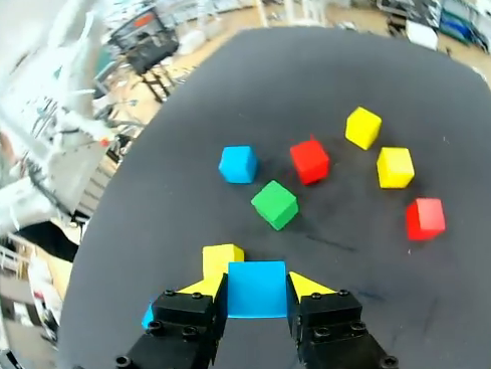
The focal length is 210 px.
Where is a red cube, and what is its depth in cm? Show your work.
Position in the image: (310, 159)
Opposite edges: (304, 141), (318, 179)
Apparent size = sqrt((318 - 304)**2 + (179 - 141)**2) = 40 px
Physical size ~ 4.1 cm
Depth = focal length * physical size / apparent size = 210 * 4.1 / 40 = 21.5 cm
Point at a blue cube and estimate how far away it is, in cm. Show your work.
Position in the image: (239, 162)
Opposite edges: (237, 146), (237, 183)
Apparent size = 183 - 146 = 37 px
Physical size ~ 4.1 cm
Depth = focal length * physical size / apparent size = 210 * 4.1 / 37 = 23.3 cm
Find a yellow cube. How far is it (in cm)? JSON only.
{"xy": [395, 169], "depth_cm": 17.4}
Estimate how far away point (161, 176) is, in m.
0.28
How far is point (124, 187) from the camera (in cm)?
29.3
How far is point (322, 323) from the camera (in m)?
0.07
